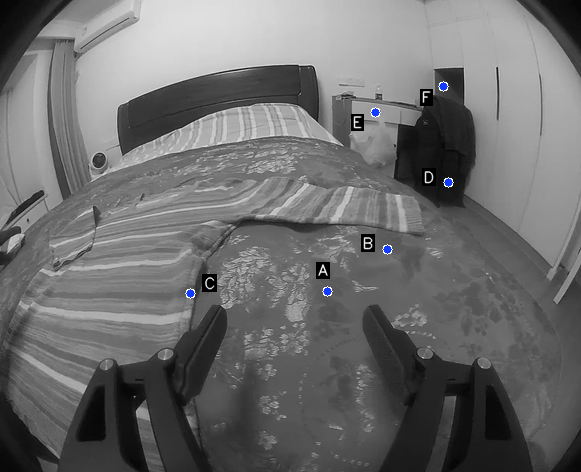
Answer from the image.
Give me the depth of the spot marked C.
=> about 17.8 centimeters
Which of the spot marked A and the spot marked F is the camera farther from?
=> the spot marked F
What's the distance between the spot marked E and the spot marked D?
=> about 84.1 centimeters
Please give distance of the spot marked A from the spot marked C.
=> about 11.8 centimeters
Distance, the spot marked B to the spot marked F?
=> about 255.5 centimeters
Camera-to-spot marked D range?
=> about 148.3 centimeters
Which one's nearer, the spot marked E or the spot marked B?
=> the spot marked B
